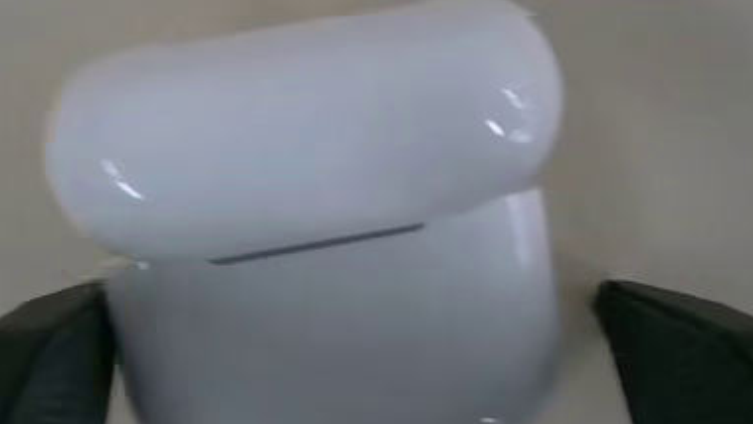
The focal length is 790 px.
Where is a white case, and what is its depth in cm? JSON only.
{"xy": [318, 238], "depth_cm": 7.8}
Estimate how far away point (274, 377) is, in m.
0.09
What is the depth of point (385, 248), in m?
0.08
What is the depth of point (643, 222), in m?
0.10
